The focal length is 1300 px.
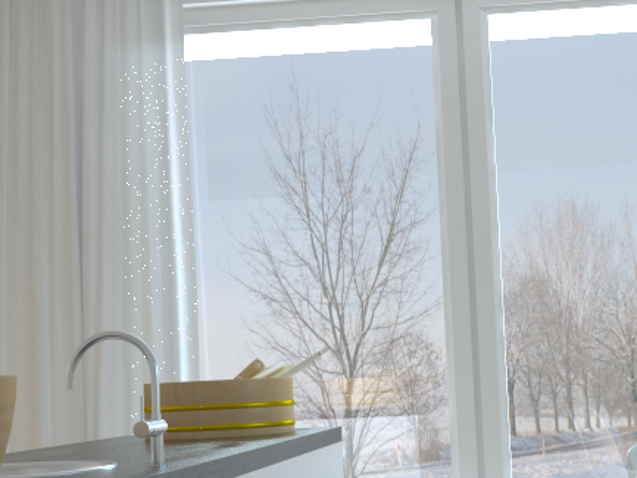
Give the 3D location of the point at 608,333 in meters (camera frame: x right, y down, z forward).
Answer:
(1.02, 0.33, 4.53)

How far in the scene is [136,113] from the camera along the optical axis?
4717 mm

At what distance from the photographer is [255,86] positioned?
4.83 metres

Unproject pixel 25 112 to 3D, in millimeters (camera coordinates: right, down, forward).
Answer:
(-1047, -454, 4812)

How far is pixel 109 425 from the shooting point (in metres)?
4.57

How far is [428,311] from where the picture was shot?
15.2 ft

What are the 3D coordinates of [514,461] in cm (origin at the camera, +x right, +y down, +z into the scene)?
(69, 78, 453)

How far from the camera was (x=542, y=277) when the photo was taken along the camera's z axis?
15.0 feet

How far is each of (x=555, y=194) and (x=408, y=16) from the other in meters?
0.84

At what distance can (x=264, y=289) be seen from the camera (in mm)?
4747

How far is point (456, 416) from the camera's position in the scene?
4568 mm

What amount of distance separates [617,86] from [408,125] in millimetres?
765

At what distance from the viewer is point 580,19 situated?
466cm

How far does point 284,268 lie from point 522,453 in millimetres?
1083

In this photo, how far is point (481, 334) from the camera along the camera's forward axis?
4568mm

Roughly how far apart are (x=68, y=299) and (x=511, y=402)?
1606 mm

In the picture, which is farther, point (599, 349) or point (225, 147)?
point (225, 147)

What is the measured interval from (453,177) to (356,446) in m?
1.02

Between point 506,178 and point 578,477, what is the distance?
109 cm

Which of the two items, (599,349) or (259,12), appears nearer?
(599,349)
